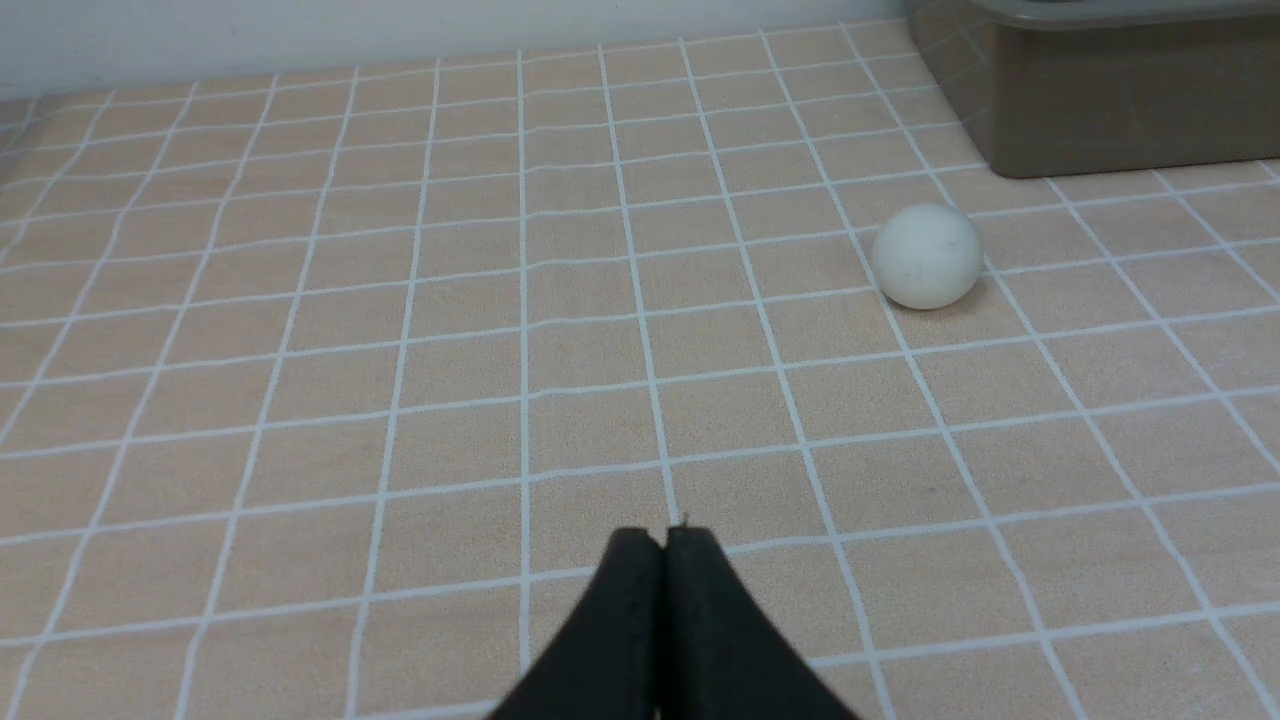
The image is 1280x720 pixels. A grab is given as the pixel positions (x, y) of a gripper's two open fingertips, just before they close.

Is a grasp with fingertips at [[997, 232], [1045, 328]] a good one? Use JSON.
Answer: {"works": false, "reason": "misses"}

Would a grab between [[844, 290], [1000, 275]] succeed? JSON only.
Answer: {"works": true}

